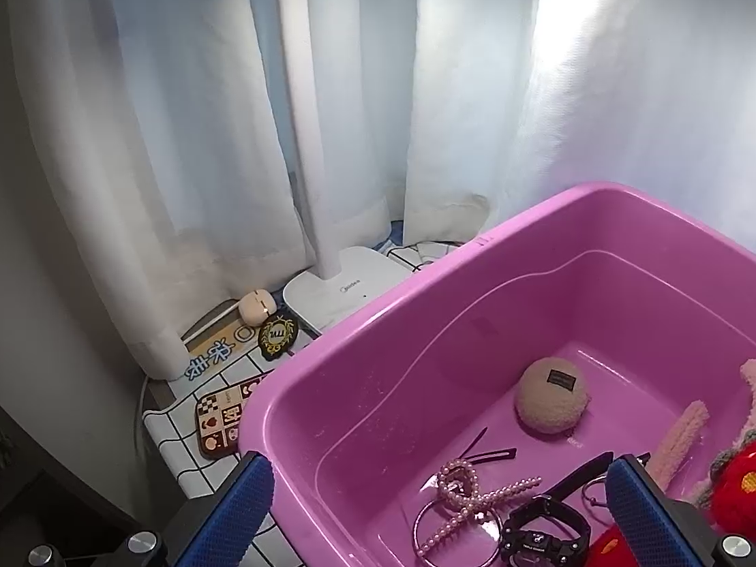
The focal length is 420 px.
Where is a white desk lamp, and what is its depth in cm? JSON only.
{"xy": [342, 285], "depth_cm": 48.5}
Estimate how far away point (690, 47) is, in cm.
22.8
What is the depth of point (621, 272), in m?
0.358
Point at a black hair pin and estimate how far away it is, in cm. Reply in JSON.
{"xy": [492, 454], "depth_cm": 35.2}
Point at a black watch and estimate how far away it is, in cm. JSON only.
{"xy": [543, 541], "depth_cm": 25.2}
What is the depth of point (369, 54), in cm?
38.9
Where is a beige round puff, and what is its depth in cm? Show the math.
Position in the image: (553, 394)
Edge pixels: (535, 361), (565, 434)
Size in pixels = sqrt((565 - 535)**2 + (434 - 361)**2) = 79 px
True size ~ 7.2 cm
Distance from the camera = focal length * true size / size in pixels = 420 * 7.2 / 79 = 38.3 cm
